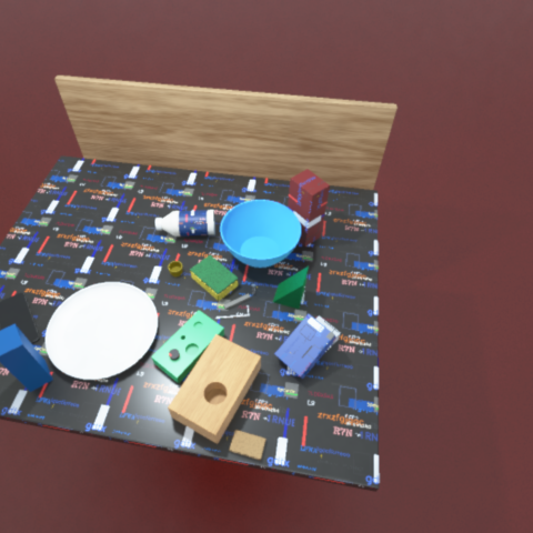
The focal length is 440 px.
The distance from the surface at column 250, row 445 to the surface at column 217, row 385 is 0.123 metres.
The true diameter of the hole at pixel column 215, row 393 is 0.043 metres.
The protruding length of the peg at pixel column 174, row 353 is 0.009 metres.
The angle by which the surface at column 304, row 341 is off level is 23°.
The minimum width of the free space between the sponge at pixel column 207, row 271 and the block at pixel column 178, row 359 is 0.056 metres.
